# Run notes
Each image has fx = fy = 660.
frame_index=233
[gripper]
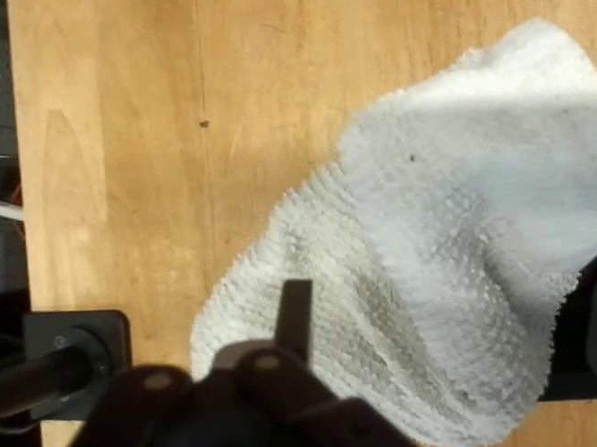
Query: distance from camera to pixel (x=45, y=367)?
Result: 17 inches
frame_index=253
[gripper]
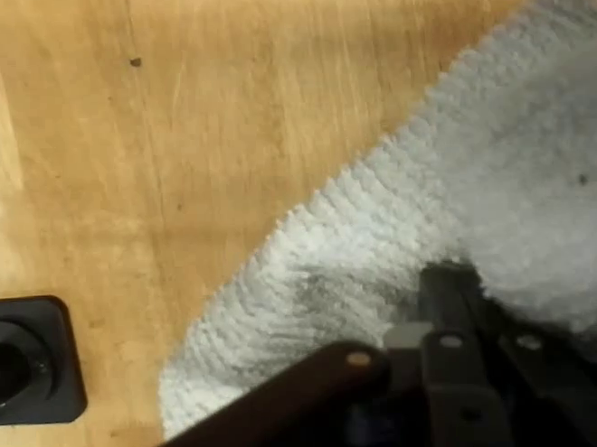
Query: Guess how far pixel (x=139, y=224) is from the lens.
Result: 15 inches
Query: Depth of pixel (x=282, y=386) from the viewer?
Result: 4 inches
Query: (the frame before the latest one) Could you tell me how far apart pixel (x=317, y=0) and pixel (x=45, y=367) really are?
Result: 12 inches
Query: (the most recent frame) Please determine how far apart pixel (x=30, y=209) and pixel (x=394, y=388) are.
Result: 13 inches
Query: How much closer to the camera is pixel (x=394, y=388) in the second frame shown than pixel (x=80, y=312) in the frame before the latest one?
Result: 15 inches
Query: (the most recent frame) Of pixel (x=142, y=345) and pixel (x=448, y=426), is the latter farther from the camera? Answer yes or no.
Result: No
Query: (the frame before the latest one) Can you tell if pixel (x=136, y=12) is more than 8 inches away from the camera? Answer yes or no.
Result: Yes
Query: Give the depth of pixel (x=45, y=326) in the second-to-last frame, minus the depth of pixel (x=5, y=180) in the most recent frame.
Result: 4 inches
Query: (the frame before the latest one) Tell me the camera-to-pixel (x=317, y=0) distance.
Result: 16 inches
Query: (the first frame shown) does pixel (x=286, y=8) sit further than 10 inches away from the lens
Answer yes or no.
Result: Yes
